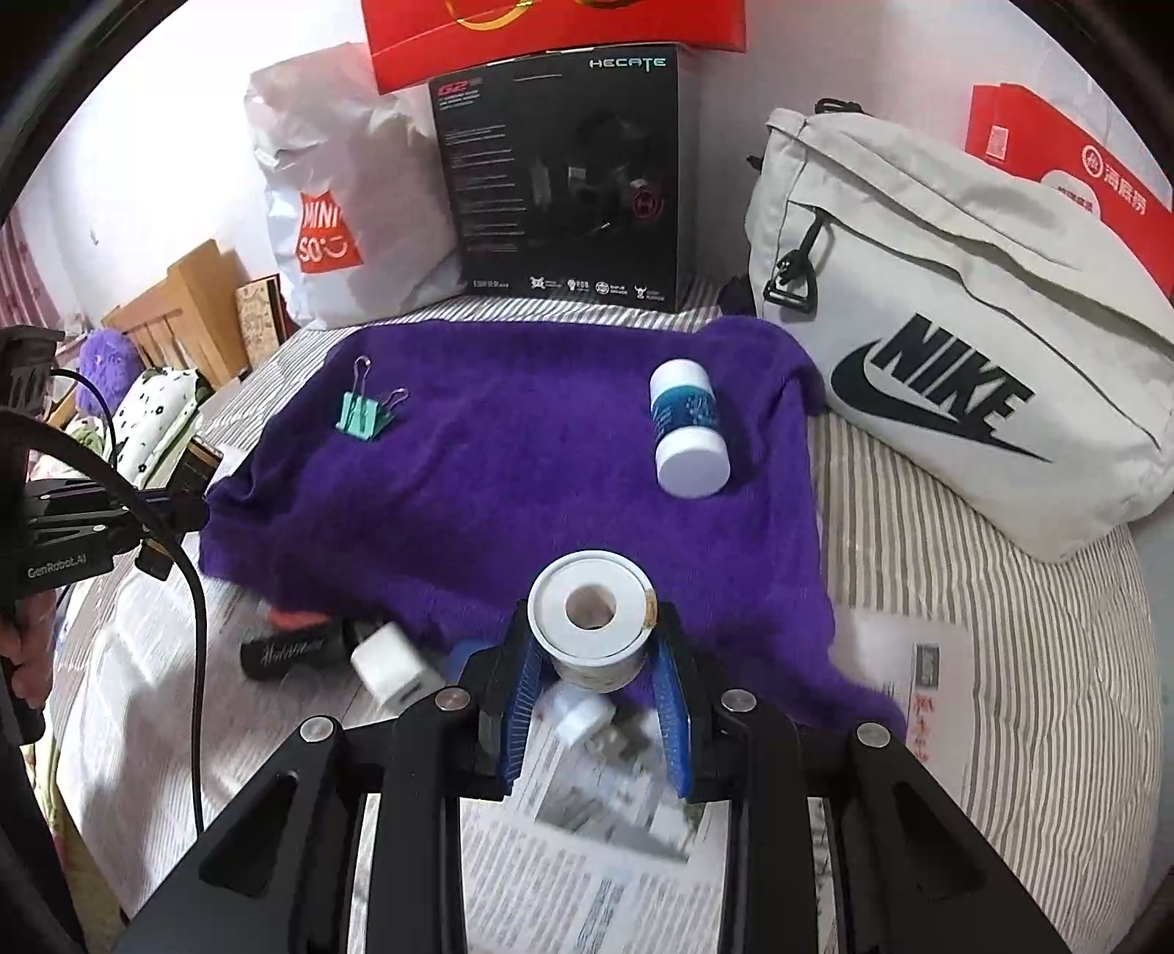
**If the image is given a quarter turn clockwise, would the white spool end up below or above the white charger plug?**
Below

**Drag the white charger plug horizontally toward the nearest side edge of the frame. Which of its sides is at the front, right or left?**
Left

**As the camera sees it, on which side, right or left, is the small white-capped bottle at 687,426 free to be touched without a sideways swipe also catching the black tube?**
Right

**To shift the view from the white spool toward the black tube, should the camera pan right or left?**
Left

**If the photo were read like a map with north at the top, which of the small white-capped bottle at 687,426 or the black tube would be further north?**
The small white-capped bottle

